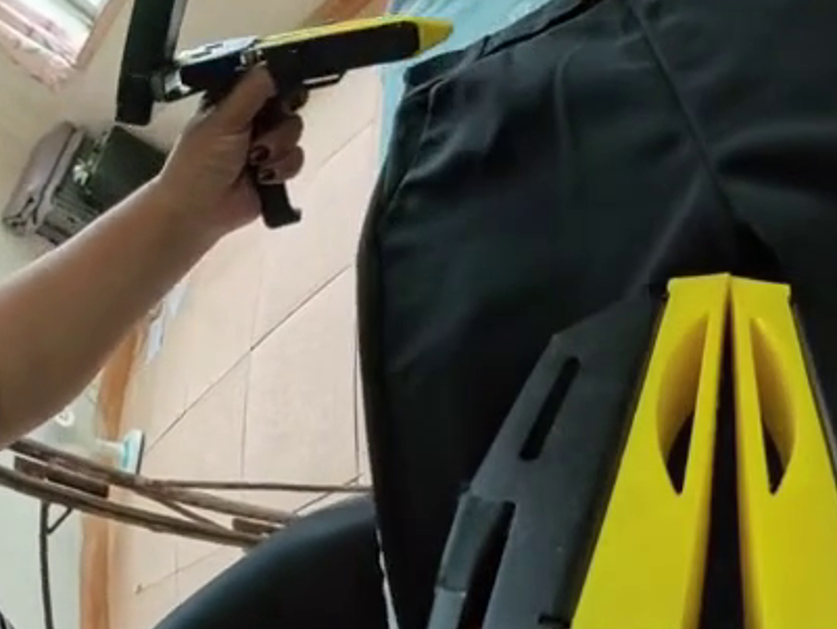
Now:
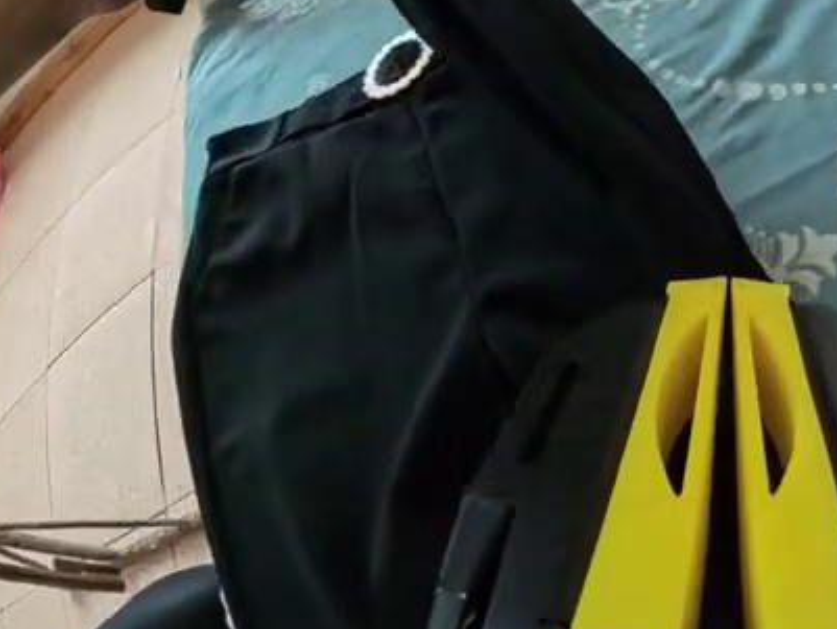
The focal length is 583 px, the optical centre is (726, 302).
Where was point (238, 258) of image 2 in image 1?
[434, 171]
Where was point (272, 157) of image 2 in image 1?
[472, 71]
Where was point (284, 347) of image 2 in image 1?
[481, 251]
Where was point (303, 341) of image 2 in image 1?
[503, 241]
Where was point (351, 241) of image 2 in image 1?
[561, 133]
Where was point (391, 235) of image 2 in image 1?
[607, 120]
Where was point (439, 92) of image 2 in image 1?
out of view
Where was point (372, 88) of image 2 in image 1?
out of view
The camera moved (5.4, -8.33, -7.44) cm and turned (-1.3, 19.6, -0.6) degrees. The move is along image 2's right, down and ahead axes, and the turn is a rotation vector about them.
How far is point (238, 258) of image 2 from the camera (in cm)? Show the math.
Same point in image 1: (434, 171)
Lens distortion: too large to triangulate
Depth ≈ 41.7 cm
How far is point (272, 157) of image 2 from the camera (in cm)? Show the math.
Same point in image 1: (472, 71)
Lens distortion: too large to triangulate
Depth ≈ 43.5 cm
